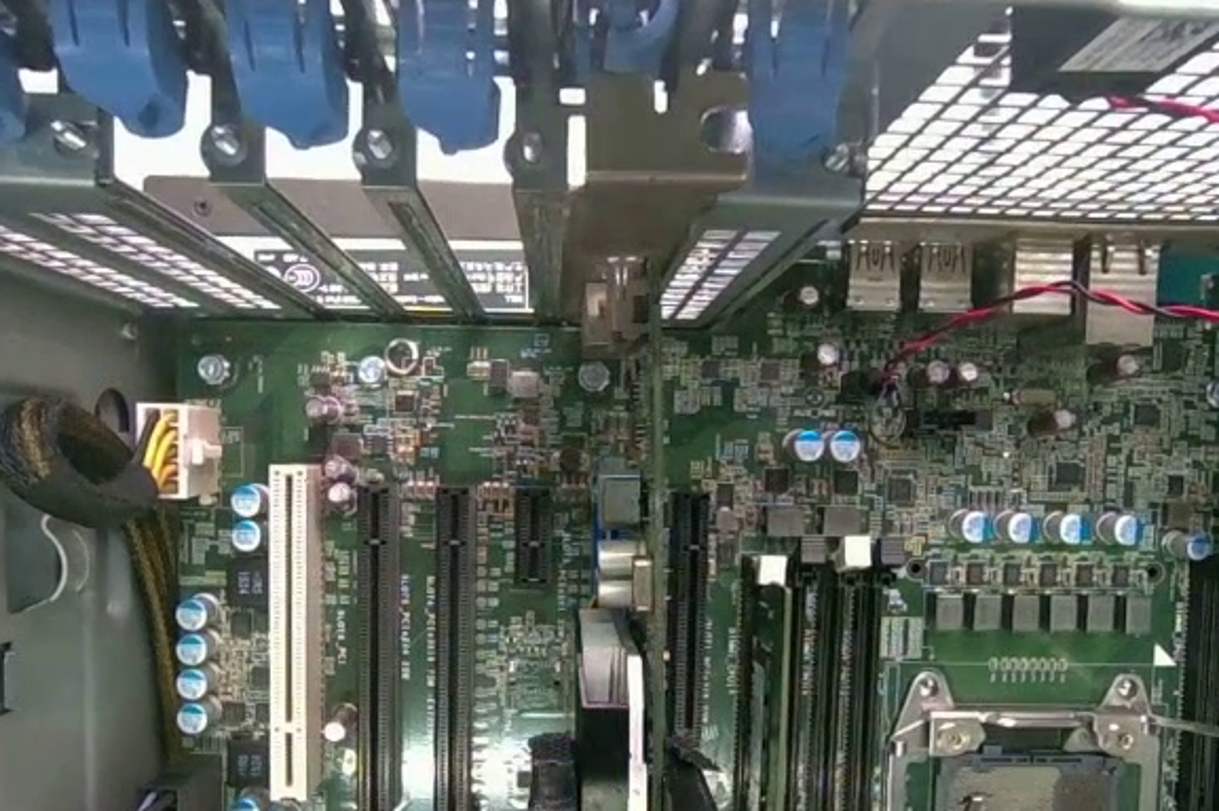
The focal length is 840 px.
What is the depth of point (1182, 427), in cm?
22.4
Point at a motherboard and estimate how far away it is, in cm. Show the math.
Location: (909, 621)
Opposite edges: (183, 565), (1189, 624)
Size in the image = sqrt((1189 - 183)^2 + (624 - 565)^2) = 1008 px
Physical size: about 27.4 cm
Distance = focal length * physical size / size in the image = 840 * 27.4 / 1008 = 22.8 cm
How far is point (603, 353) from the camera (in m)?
0.214
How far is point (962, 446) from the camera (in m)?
0.223
